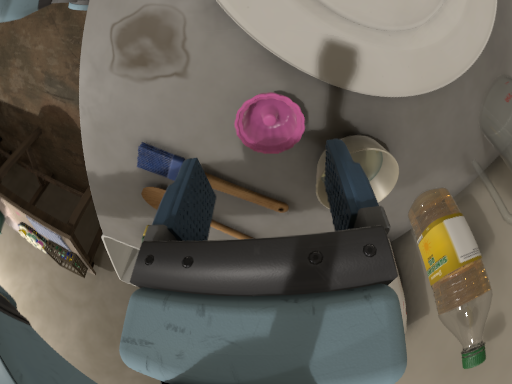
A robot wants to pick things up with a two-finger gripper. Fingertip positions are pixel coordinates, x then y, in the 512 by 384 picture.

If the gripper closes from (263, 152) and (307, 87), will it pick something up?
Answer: Yes

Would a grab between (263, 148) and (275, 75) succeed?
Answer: Yes

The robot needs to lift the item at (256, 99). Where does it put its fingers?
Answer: [[226, 116], [313, 115]]

